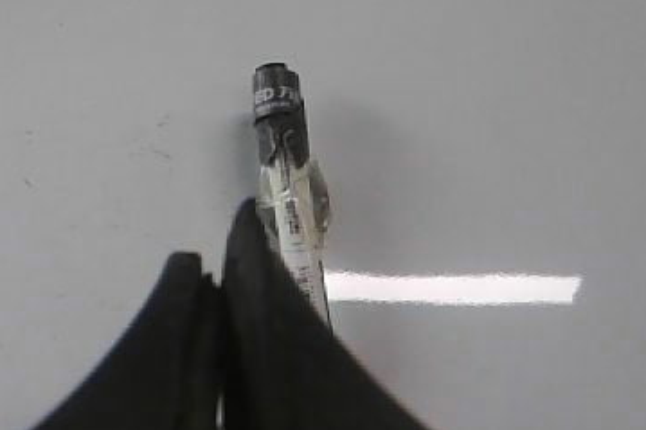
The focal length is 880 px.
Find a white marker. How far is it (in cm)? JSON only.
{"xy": [287, 153], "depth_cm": 34.2}
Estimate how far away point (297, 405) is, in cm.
7.7
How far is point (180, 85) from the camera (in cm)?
38.0
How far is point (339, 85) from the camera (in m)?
0.380
